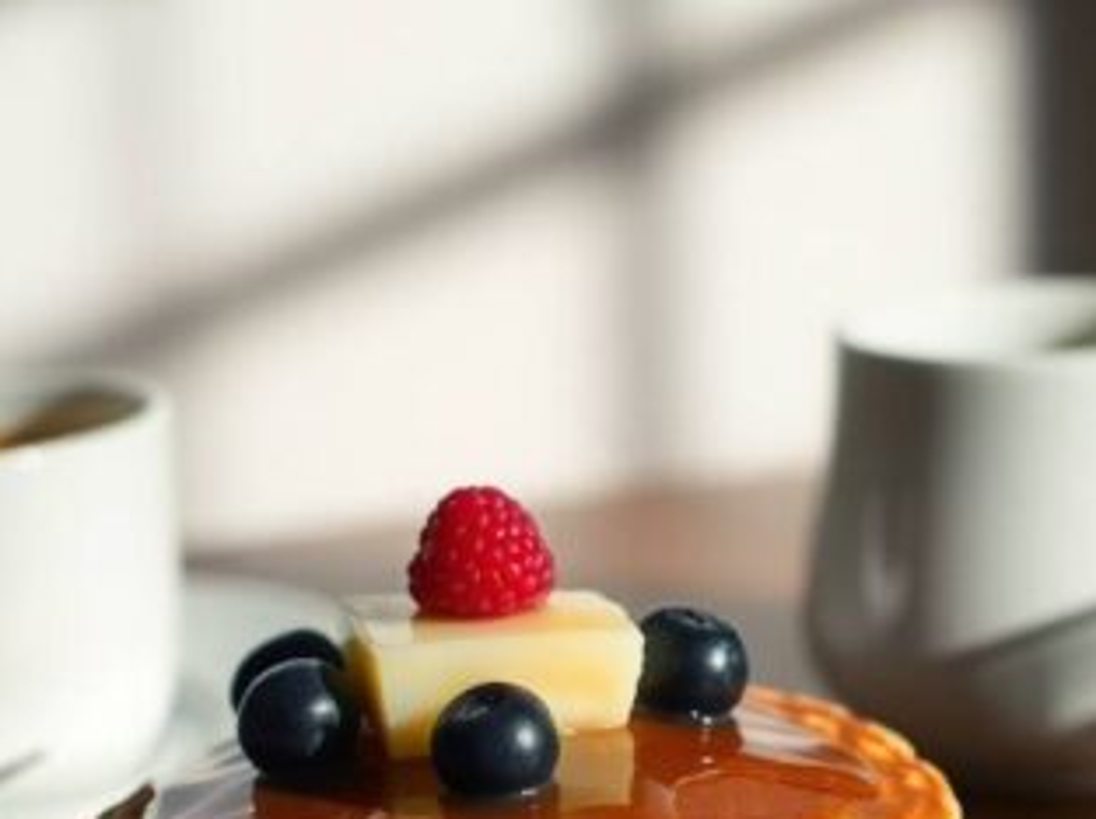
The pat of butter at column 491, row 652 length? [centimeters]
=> 4.0cm
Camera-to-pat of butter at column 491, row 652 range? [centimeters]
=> 63.9cm
